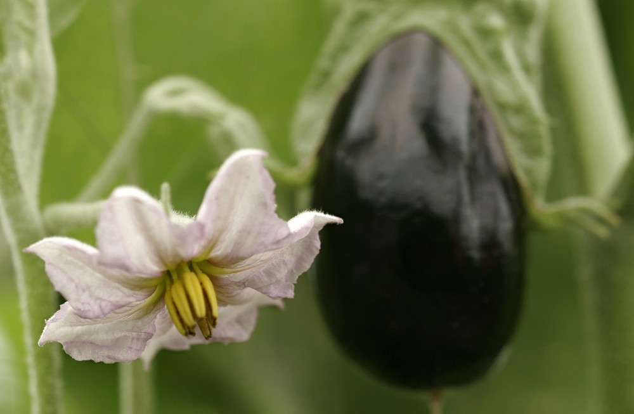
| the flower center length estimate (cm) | 1 |
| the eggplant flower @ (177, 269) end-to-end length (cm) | 4 |
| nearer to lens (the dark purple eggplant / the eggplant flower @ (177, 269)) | eggplant flower |
